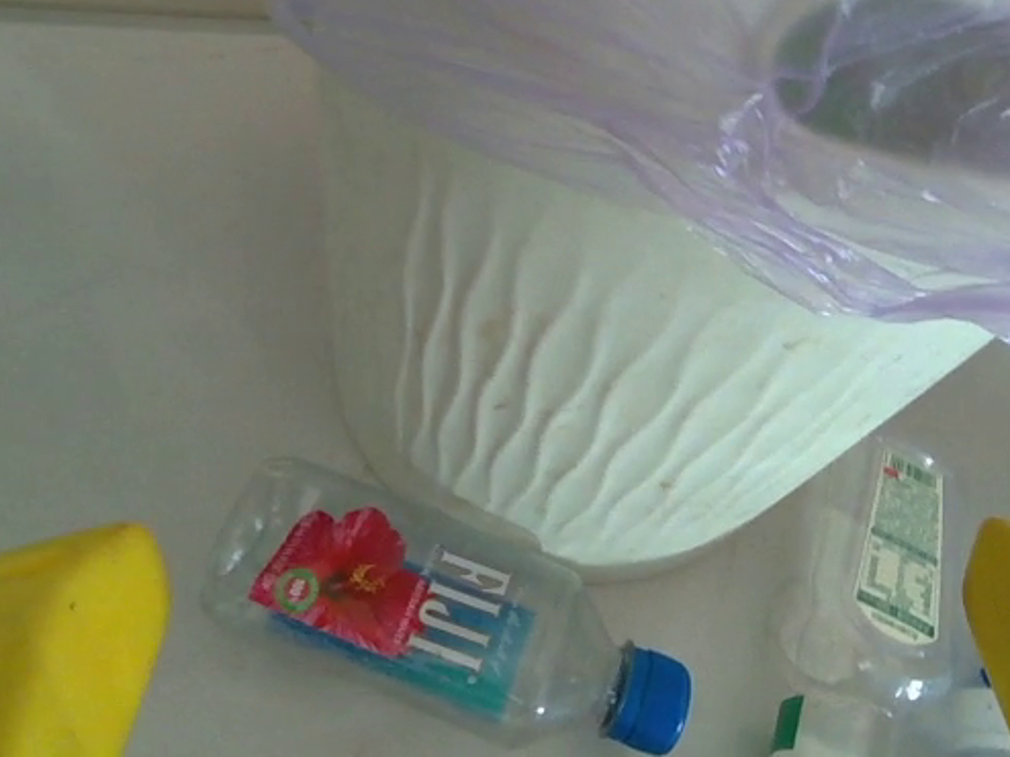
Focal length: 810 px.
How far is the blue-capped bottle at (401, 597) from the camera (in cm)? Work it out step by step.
Actual size ≈ 16.1 cm
Edge pixels: (226, 525), (685, 715)
Apparent size = √((685 − 226)² + (715 − 525)²) = 497 px
Distance from the camera = focal length × actual size ÷ apparent size = 810 × 16.1 ÷ 497 = 26.2 cm
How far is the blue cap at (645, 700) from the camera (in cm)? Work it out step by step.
Actual size ≈ 2.3 cm
Edge pixels: (620, 693), (687, 713)
Apparent size = √((687 − 620)² + (713 − 693)²) = 70 px
Distance from the camera = focal length × actual size ÷ apparent size = 810 × 2.3 ÷ 70 = 26.6 cm
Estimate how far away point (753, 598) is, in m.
0.33
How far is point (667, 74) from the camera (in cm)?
11.2
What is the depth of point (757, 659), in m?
0.32
